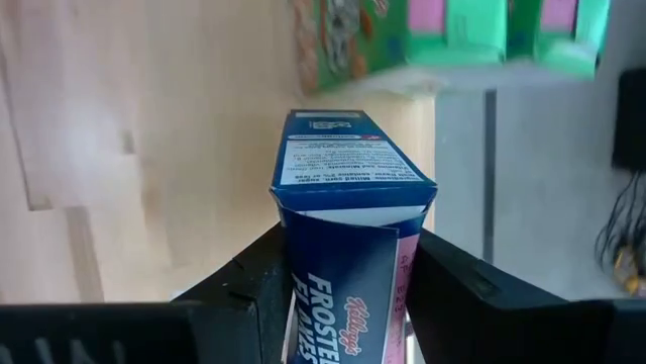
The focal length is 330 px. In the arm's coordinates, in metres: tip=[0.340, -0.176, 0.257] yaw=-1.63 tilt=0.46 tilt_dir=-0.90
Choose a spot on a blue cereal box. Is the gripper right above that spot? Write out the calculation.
Blue cereal box: pixel (353, 192)
Going straight down, the gripper lands at: (277, 199)
Error right in the picture ≈ -0.013 m, ignoring height (the point only appears right of the landing spot because of the viewpoint)
Error up in the picture ≈ 0.017 m
Picture right, in the arm's axes = (cos(yaw), sin(yaw)) = (cos(-1.63), sin(-1.63)) = (-0.059, -0.998)
Picture up, in the arm's axes = (-sin(yaw), cos(yaw)) = (0.998, -0.059)
Move = error right × picture right + error up × picture up = -0.013 × (-0.059, -0.998) + 0.017 × (0.998, -0.059) = (0.018, 0.012) m
New position = tip + move = (0.340, -0.176) + (0.018, 0.012) = (0.358, -0.164) m
Distance to move = √(0.018² + 0.012²) = 0.022 m
Lined up (within 0.02 m)? 0.022 ≥ 0.02, so no
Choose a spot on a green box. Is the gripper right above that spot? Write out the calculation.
Green box: pixel (557, 26)
Going straight down, the gripper lands at: (277, 199)
Error right in the picture ≈ 0.076 m
Error up in the picture ≈ 0.075 m
Picture right, in the arm's axes = (cos(yaw), sin(yaw)) = (cos(-1.63), sin(-1.63)) = (-0.059, -0.998)
Picture up, in the arm's axes = (-sin(yaw), cos(yaw)) = (0.998, -0.059)
Move = error right × picture right + error up × picture up = 0.076 × (-0.059, -0.998) + 0.075 × (0.998, -0.059) = (0.070, -0.080) m
New position = tip + move = (0.340, -0.176) + (0.070, -0.080) = (0.410, -0.256) m
Distance to move = √(0.070² + (-0.080)²) = 0.106 m
Lined up (within 0.02 m)? 0.106 ≥ 0.02, so no
